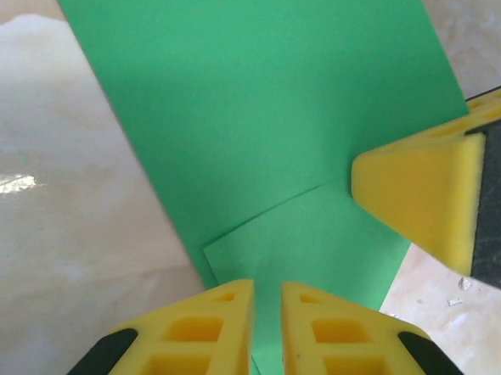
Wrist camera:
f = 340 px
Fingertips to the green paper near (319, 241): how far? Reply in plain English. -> 3.4 cm.
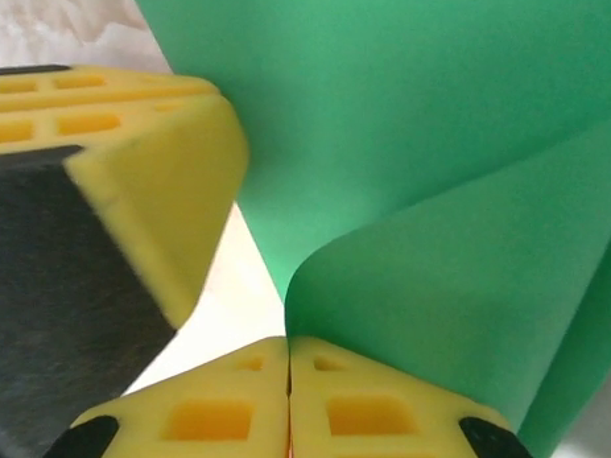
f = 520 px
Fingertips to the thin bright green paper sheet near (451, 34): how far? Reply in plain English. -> 6.2 cm.
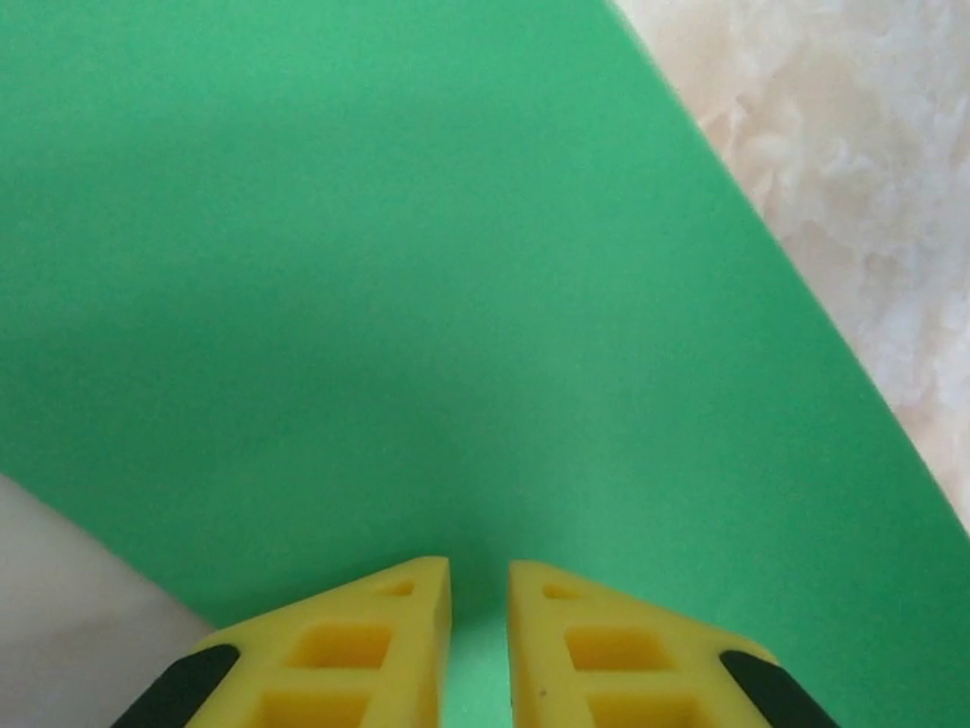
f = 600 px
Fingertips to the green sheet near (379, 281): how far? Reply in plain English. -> 5.0 cm.
